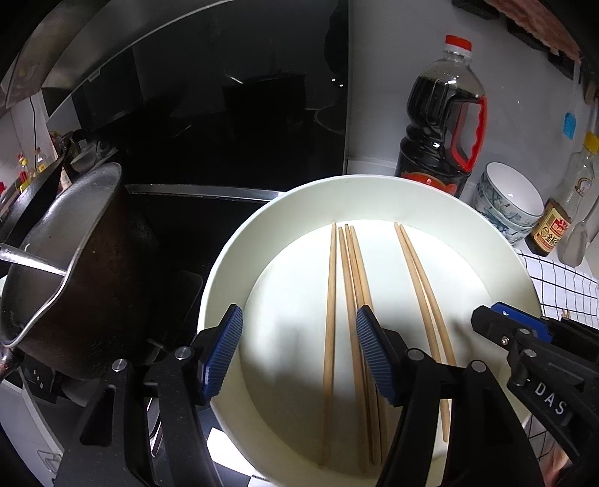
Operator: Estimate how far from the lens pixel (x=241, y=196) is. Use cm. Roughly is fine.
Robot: 34 centimetres.
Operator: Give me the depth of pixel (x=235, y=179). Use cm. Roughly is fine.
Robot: 34 centimetres.
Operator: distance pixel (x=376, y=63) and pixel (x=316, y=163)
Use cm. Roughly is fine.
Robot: 18 centimetres.
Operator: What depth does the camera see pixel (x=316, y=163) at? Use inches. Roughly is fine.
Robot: 11 inches.
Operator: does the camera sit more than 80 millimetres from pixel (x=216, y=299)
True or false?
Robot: True.
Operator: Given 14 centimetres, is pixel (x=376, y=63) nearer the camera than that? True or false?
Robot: False.
